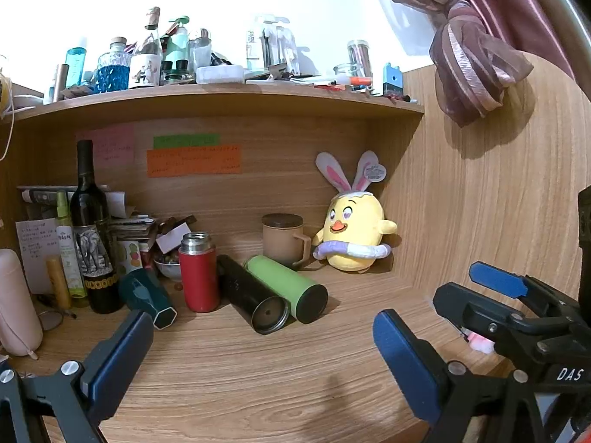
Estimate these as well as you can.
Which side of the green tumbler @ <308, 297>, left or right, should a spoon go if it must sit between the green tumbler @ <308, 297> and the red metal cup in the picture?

left

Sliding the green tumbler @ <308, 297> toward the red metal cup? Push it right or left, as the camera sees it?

left

